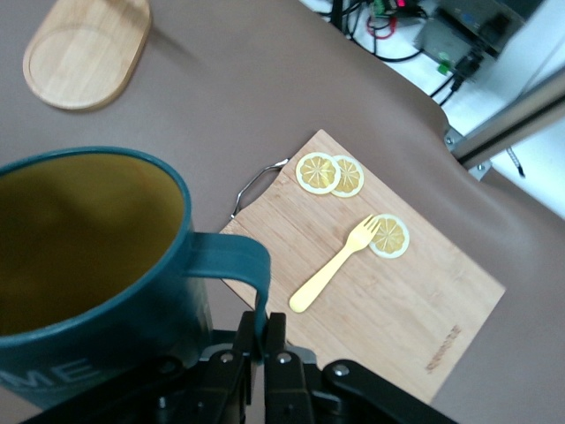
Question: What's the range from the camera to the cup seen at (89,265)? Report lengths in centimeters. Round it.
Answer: 15

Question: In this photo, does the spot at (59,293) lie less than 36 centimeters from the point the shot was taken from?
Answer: yes

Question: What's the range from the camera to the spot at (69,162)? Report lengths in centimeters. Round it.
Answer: 13

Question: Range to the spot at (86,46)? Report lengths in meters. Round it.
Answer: 0.47

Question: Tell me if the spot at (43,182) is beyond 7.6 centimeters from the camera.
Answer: yes

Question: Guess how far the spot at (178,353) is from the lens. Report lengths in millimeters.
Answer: 125

